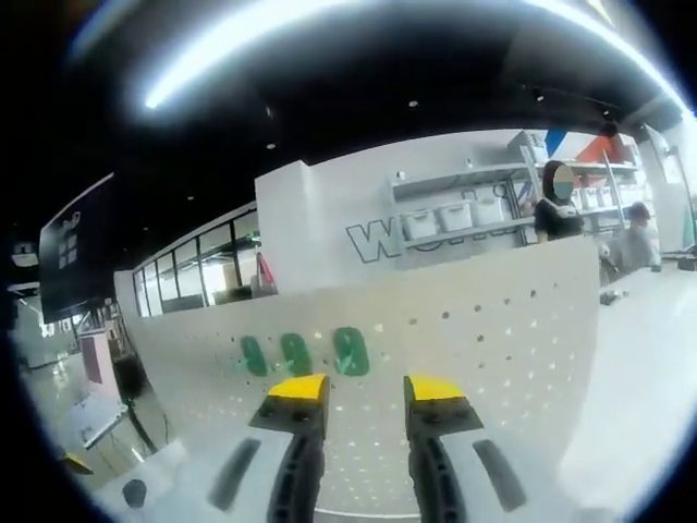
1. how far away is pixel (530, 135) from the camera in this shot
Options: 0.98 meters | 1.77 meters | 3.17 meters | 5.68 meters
1.77 meters
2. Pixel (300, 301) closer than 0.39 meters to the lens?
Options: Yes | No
Yes
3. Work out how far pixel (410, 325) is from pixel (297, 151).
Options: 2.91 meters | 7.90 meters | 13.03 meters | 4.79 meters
2.91 meters
